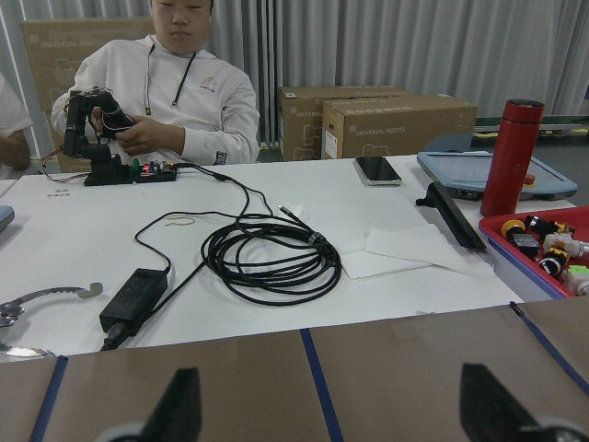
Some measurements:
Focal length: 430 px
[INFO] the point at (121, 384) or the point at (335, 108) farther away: point at (335, 108)
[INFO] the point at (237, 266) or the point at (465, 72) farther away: point at (465, 72)
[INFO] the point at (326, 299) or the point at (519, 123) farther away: point at (519, 123)
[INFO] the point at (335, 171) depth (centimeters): 103.7
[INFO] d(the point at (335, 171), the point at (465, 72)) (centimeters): 286.7
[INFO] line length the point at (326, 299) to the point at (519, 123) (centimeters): 46.0
